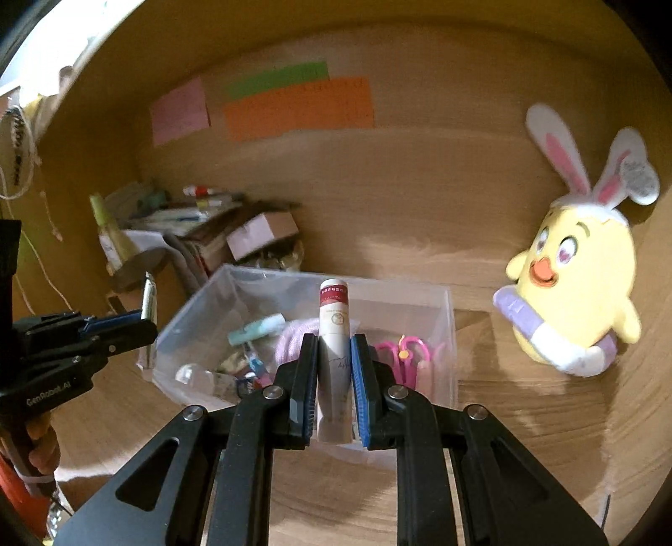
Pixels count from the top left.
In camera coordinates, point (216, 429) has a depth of 6.4 cm.
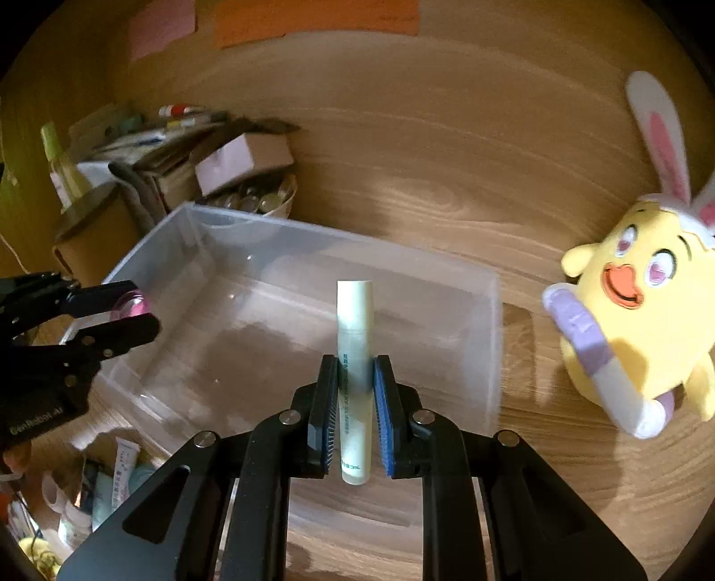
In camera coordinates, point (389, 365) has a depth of 10.8 cm.
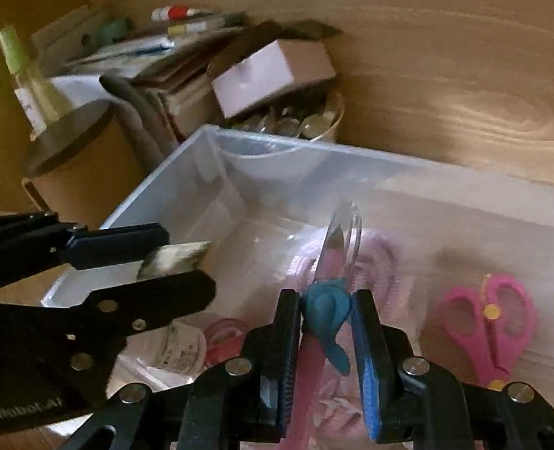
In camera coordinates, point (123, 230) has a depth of 16.2 cm.
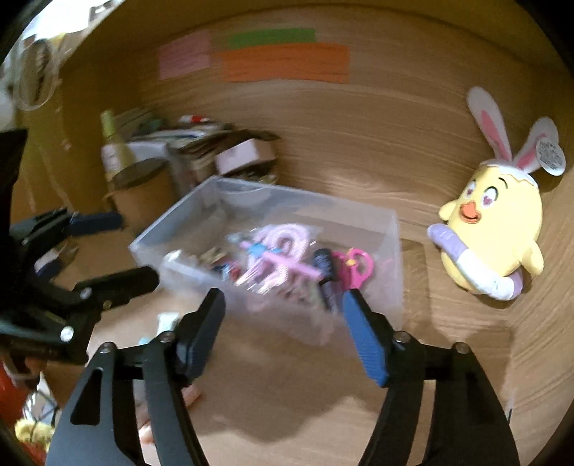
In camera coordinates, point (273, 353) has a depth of 19.1 cm.
